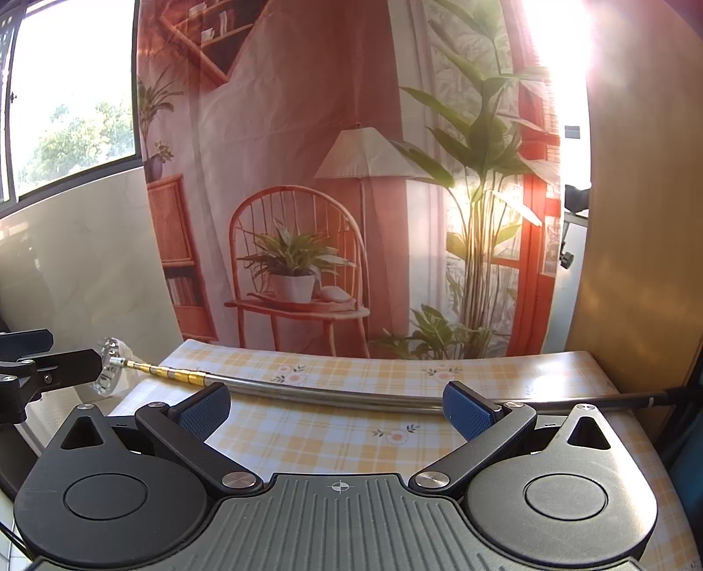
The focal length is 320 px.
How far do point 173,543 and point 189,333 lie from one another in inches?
48.13

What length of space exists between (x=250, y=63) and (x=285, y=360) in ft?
2.504

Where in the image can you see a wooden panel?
(637, 220)

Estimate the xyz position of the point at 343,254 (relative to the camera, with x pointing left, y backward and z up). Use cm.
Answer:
(-2.0, -84.8, 13.6)

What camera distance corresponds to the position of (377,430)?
0.453m

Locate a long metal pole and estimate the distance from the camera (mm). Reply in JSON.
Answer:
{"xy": [330, 395], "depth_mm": 498}

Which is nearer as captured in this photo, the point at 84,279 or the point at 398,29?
the point at 398,29

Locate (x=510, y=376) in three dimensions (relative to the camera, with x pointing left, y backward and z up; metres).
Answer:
(-0.311, -0.520, -0.124)

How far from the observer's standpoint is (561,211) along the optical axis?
613 millimetres

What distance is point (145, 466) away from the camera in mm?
55

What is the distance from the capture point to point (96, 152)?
111.3 cm

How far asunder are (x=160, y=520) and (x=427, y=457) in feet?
1.368

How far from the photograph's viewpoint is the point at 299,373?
1.982 feet

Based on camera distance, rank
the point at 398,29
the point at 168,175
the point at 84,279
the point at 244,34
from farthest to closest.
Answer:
the point at 84,279, the point at 168,175, the point at 244,34, the point at 398,29

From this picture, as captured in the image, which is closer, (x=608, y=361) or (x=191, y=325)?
(x=608, y=361)

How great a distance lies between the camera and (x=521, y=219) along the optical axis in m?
0.661

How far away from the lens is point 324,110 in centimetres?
68.9

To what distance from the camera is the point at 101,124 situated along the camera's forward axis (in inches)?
42.42

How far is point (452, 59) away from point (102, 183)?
1306mm
